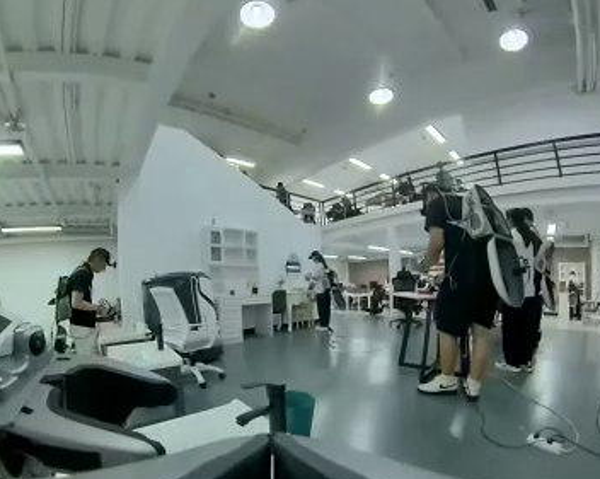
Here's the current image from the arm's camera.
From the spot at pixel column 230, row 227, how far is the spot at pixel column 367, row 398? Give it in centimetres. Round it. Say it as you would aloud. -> Three hundred fifty-two centimetres.
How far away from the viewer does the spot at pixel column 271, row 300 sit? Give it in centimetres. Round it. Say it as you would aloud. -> Four hundred forty-five centimetres.
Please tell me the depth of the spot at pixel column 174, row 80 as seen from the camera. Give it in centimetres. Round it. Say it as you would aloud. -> One hundred seventy-one centimetres.
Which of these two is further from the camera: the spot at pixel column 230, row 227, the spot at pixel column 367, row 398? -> The spot at pixel column 230, row 227.
